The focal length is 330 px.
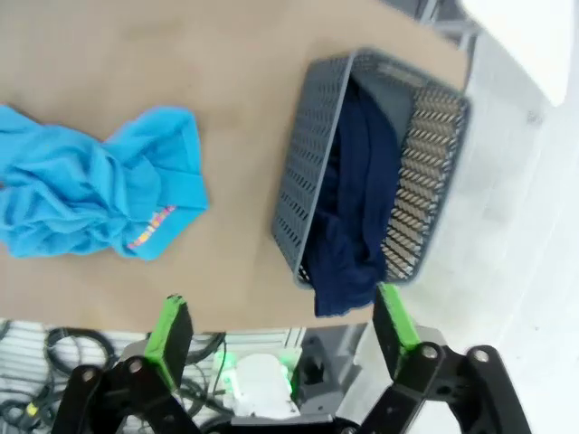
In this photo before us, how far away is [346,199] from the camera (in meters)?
0.45

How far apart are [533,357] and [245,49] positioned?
1.54m

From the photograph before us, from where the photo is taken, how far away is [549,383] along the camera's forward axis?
957 millimetres

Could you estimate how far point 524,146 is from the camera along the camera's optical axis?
48.71 inches

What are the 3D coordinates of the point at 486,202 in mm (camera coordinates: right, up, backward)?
(981, 123, -1435)

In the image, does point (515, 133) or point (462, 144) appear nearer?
point (462, 144)

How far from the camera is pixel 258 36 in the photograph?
383 mm

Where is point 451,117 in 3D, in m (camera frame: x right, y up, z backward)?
(0.243, 0.164, -0.432)

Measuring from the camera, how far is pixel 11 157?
0.29 m

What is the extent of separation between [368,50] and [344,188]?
0.627ft

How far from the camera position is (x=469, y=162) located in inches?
60.70

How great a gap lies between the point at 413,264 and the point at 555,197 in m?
1.13

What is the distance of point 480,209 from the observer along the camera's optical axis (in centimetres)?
146.3

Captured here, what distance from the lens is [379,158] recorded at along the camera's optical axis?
43.1cm

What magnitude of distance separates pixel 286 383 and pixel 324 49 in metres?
0.77

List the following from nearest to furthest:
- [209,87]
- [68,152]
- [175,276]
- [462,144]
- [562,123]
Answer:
[68,152] → [209,87] → [462,144] → [175,276] → [562,123]

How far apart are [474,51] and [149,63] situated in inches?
73.26

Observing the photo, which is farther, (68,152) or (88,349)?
(88,349)

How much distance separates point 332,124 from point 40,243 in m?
0.41

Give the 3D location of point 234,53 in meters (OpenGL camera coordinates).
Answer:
(-0.070, 0.224, -0.383)

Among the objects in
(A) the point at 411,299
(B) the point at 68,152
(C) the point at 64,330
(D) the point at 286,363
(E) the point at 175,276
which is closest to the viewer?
(B) the point at 68,152

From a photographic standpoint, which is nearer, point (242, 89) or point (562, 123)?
point (242, 89)

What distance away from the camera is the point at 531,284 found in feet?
3.80
